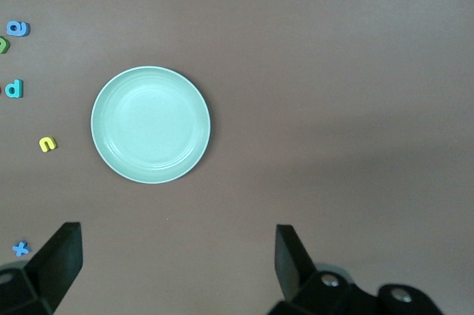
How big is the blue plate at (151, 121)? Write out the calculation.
Actual size ≈ 19.8 cm
Opposite edges: (91, 125), (210, 125)
Size in pixels = 210 - 91 = 119 px
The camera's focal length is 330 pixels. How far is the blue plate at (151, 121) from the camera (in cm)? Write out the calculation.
Depth = focal length · actual size / size in pixels = 330 · 19.8 / 119 = 54.9 cm
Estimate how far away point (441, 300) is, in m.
0.605
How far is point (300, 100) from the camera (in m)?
0.559
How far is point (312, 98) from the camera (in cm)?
55.9
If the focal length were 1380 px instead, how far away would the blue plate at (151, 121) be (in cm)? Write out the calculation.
Depth = focal length · actual size / size in pixels = 1380 · 19.8 / 119 = 229.6 cm
